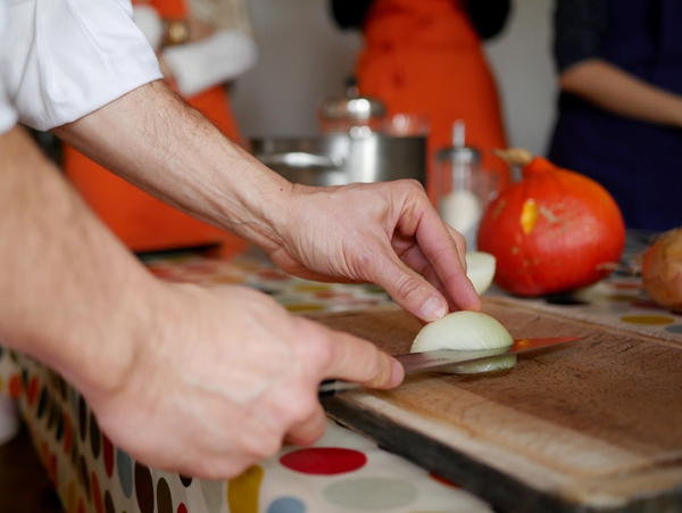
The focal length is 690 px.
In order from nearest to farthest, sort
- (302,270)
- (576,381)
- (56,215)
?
(56,215), (576,381), (302,270)

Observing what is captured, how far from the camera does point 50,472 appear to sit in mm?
887

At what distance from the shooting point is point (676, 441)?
15.3 inches

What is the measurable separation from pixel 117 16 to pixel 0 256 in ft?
1.48

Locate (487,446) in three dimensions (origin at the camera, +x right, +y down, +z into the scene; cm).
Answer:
(8, 11, 38)

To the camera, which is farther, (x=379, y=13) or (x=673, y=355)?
(x=379, y=13)

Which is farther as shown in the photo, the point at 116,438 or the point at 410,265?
the point at 410,265

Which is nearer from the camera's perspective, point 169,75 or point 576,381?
point 576,381

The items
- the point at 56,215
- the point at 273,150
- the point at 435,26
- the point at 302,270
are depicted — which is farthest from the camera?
the point at 435,26

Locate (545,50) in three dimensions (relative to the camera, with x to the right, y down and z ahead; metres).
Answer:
(0.89, -0.90, 3.01)

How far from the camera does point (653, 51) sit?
5.41 feet

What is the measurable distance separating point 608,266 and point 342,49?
8.91 feet

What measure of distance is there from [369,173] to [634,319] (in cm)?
44

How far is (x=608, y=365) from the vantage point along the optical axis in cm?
54

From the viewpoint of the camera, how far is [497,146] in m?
2.32

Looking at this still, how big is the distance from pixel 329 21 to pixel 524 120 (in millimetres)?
1036

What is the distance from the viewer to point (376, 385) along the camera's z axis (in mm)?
440

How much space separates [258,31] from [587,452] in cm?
322

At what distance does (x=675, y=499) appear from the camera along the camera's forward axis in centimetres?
34

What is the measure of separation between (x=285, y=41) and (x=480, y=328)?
3022 mm

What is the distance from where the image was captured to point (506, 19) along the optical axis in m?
2.27

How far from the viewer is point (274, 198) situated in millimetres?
724

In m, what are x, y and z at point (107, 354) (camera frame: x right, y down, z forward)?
(-0.12, 0.05, 0.34)
